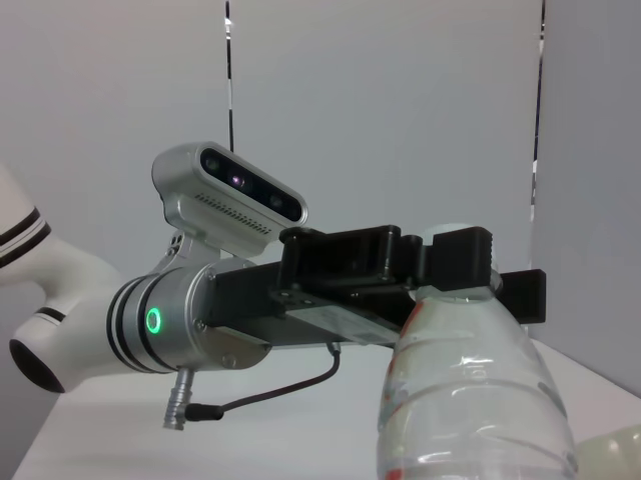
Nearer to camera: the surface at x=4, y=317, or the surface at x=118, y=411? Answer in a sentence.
In the depth comparison of the surface at x=4, y=317 and the surface at x=118, y=411, the closer one is the surface at x=118, y=411.
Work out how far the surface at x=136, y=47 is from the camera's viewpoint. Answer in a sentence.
The camera is separated from the surface at x=136, y=47 by 69.6 centimeters.
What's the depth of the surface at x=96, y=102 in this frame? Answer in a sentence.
The surface at x=96, y=102 appears at a camera distance of 70.1 centimeters.
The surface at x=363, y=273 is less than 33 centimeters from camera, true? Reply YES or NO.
YES
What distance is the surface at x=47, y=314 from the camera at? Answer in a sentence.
Looking through the camera, the surface at x=47, y=314 is about 36.9 centimeters away.
